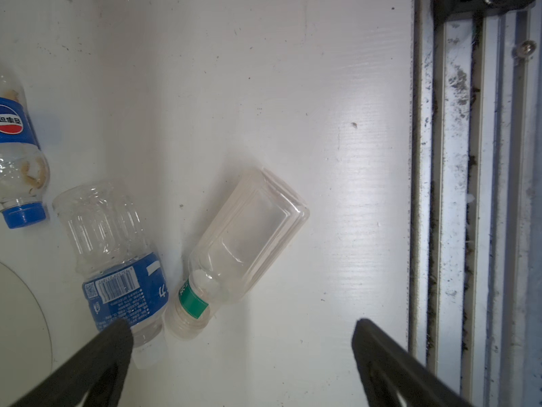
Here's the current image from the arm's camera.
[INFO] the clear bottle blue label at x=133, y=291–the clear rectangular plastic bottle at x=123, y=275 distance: 15 mm
